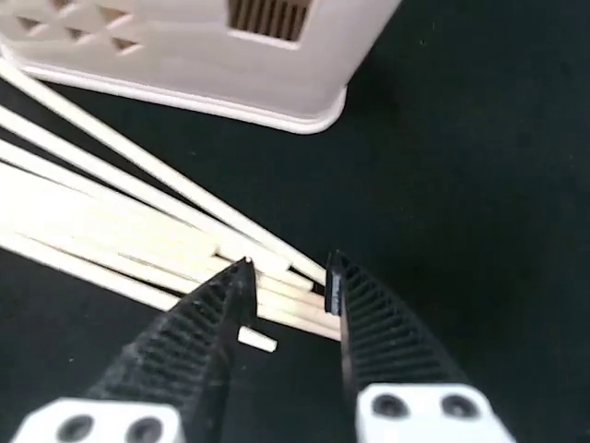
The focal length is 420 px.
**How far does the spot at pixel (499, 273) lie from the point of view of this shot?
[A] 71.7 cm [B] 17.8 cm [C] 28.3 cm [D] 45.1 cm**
B

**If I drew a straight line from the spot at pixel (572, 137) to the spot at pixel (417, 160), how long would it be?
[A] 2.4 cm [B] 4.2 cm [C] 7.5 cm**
C

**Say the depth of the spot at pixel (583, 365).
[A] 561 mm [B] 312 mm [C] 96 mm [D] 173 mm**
D

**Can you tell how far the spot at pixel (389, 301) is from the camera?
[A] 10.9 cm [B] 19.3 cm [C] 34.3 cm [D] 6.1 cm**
A

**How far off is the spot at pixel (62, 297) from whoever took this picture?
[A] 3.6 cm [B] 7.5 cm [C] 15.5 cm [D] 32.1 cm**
C

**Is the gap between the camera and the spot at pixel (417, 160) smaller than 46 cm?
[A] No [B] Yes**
B

